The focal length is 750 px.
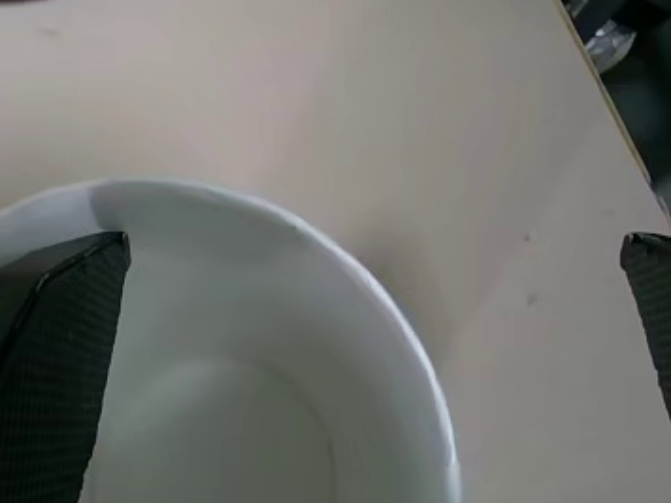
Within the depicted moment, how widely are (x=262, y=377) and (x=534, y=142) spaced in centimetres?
9.4

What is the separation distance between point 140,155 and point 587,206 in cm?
11.4

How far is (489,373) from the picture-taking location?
0.173 m

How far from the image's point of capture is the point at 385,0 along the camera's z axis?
0.674 feet

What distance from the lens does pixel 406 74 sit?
0.199 m

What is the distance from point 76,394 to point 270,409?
0.255ft

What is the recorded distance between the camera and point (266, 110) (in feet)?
0.636

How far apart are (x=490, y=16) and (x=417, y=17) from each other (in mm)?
21

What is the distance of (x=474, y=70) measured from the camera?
7.88 inches

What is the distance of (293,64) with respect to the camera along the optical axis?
7.80 inches

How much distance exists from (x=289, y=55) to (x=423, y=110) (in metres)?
0.039

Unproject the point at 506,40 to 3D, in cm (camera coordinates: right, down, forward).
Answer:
(4.7, -5.8, 20.4)

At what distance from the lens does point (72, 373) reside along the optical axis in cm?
8.1

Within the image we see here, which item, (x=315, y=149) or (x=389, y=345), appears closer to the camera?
(x=389, y=345)

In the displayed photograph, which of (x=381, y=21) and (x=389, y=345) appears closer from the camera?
(x=389, y=345)

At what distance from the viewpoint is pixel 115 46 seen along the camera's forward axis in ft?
0.649

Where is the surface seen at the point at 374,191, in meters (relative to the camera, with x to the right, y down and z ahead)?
(0.010, -0.015, 0.188)

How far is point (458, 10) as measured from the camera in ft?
0.675

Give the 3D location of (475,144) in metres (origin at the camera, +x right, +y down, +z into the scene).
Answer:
(0.036, -0.028, 0.194)

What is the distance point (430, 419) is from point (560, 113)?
0.122 metres

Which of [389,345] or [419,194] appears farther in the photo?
[419,194]
